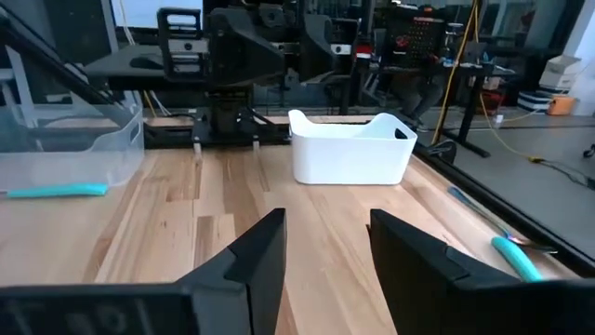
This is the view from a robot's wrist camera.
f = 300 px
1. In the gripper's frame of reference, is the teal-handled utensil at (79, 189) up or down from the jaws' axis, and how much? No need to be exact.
down by 11 cm
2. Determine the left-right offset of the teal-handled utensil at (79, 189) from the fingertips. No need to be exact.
left by 31 cm
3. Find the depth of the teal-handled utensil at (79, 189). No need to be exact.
about 39 cm
